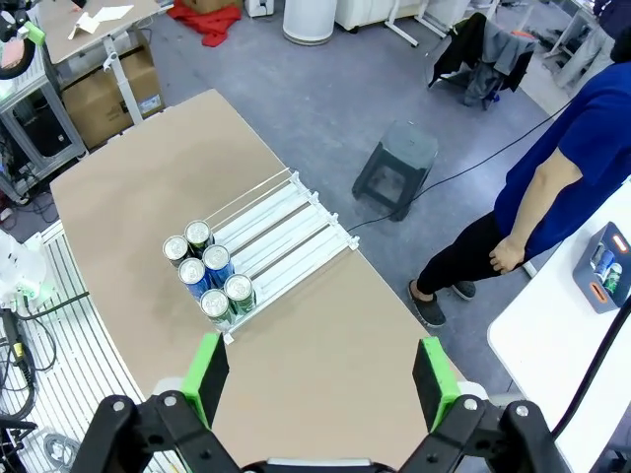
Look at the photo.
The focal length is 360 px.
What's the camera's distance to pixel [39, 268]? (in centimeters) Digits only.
86.5
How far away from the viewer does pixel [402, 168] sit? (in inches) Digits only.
67.3
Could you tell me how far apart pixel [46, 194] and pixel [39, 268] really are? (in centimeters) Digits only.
132.1
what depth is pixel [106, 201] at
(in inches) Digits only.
36.0
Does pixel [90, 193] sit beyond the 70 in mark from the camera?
no
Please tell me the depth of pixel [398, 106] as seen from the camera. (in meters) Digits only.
2.235
